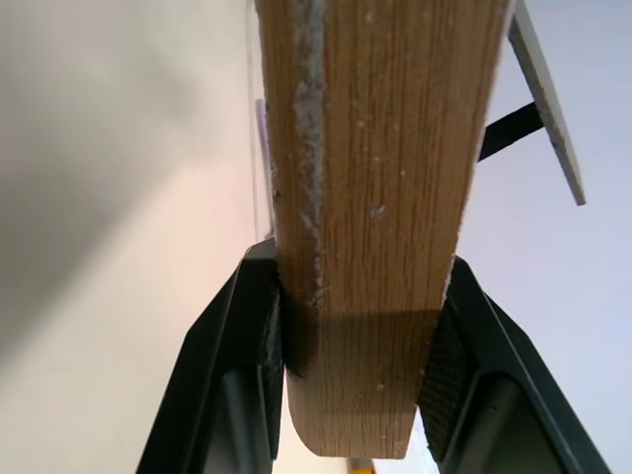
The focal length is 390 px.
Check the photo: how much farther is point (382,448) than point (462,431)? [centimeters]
3.3 centimeters
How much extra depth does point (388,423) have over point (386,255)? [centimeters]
2.7 centimeters
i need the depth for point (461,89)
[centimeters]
5.3 centimeters
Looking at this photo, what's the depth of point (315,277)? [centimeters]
6.2 centimeters
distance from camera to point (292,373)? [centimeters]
8.0 centimeters
